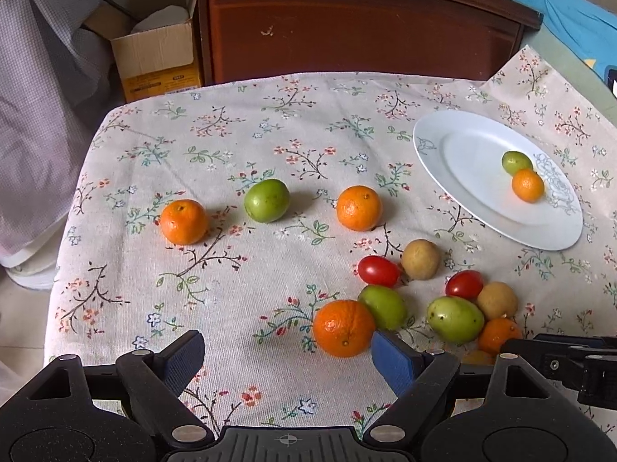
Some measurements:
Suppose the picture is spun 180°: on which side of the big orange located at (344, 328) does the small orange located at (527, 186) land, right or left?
left

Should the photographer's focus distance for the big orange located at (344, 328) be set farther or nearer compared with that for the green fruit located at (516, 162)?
nearer

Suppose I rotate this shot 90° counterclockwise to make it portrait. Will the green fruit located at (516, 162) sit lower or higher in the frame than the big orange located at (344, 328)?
higher

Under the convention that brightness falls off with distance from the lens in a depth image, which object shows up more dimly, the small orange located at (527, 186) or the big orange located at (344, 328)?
the small orange

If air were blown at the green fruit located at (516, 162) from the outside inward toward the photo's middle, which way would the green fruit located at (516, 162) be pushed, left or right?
left

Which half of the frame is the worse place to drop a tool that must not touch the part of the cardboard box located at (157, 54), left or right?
left

